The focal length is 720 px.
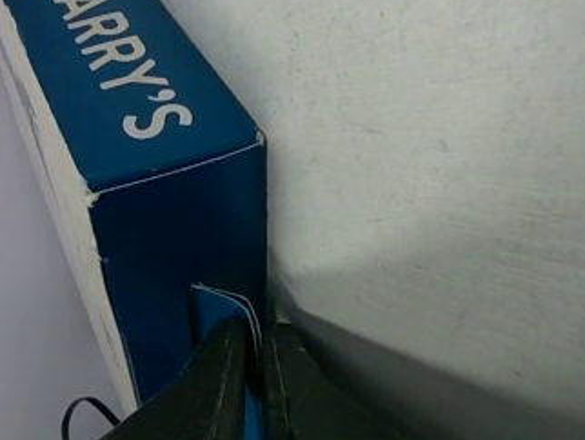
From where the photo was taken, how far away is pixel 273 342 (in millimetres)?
127

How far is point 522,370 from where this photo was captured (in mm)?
79

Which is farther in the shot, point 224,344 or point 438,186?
point 224,344

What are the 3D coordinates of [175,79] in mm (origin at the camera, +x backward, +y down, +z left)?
(-136, -27, 22)

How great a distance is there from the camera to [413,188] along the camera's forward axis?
3.46 inches

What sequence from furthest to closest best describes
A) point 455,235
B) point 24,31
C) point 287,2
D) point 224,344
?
point 24,31 → point 224,344 → point 287,2 → point 455,235

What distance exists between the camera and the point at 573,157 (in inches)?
2.44

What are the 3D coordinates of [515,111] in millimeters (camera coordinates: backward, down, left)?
(-67, -10, -20)

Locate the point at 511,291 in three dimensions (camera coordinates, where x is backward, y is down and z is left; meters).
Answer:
(-0.076, 0.008, -0.023)

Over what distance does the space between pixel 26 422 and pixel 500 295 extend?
78.7 centimetres

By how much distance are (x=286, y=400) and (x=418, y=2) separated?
5.3cm

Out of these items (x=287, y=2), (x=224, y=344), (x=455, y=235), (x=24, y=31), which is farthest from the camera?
(x=24, y=31)

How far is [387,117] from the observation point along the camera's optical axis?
88mm

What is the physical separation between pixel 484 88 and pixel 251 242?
7.5 centimetres

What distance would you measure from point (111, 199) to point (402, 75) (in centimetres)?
5.3

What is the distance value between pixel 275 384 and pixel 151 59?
0.233 ft

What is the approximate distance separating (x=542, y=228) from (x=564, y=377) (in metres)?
0.02

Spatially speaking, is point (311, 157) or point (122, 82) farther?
point (122, 82)

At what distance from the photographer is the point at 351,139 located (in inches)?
3.88

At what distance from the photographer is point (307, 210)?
0.399 ft

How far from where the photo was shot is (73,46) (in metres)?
0.14

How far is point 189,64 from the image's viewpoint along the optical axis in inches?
5.49
